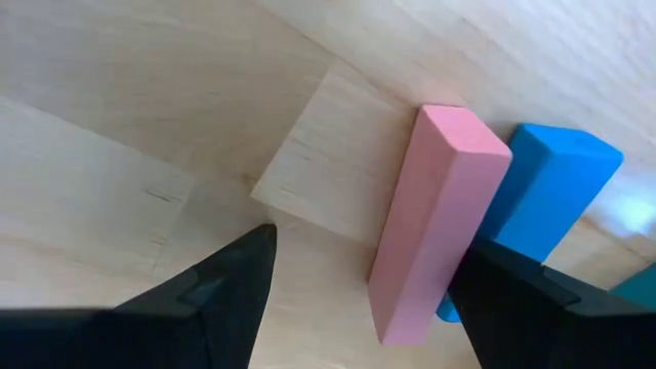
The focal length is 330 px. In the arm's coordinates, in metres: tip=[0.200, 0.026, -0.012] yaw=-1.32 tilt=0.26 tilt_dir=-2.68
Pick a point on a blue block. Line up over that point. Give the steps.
Blue block: pixel (543, 195)
Where the gripper would land: (358, 234)
Offset right in the picture ~ 0.049 m
Offset up in the picture ~ 0.023 m
Picture right, in the arm's axes = (cos(yaw), sin(yaw)) = (cos(-1.32), sin(-1.32)) = (0.248, -0.969)
Picture up, in the arm's axes = (-sin(yaw), cos(yaw)) = (0.969, 0.248)
Move = offset right * picture right + offset up * picture up = 0.049 * (0.248, -0.969) + 0.023 * (0.969, 0.248) = (0.034, -0.042) m
New position = tip + move = (0.200, 0.026) + (0.034, -0.042) = (0.234, -0.016) m
Length of the move = sqrt(0.034**2 + (-0.042)**2) = 0.054 m
Lined up before the move (within 0.02 m)? 0.054 >= 0.02, so no
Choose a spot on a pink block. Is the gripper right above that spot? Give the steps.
Pink block: pixel (436, 220)
Where the gripper would land: (358, 234)
Offset right in the picture ~ 0.015 m
Offset up in the picture ~ 0.024 m
Picture right, in the arm's axes = (cos(yaw), sin(yaw)) = (cos(-1.32), sin(-1.32)) = (0.248, -0.969)
Picture up, in the arm's axes = (-sin(yaw), cos(yaw)) = (0.969, 0.248)
Move = offset right * picture right + offset up * picture up = 0.015 * (0.248, -0.969) + 0.024 * (0.969, 0.248) = (0.027, -0.009) m
New position = tip + move = (0.200, 0.026) + (0.027, -0.009) = (0.227, 0.017) m
Length of the move = sqrt(0.027**2 + (-0.009)**2) = 0.028 m
Lined up (within 0.02 m)? 0.028 >= 0.02, so no
